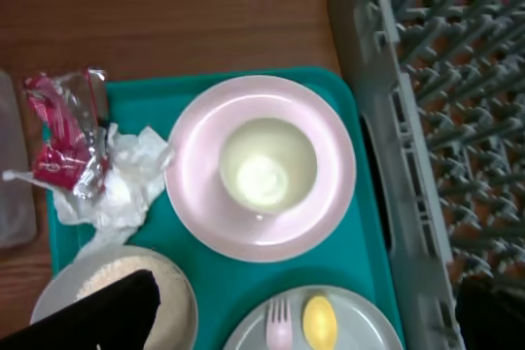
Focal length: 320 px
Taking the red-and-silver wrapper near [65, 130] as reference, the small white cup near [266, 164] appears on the right side in the photo.
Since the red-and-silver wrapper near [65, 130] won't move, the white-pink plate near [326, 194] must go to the left in the image to meet it.
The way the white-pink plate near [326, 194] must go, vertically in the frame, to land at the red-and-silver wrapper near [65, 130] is up.
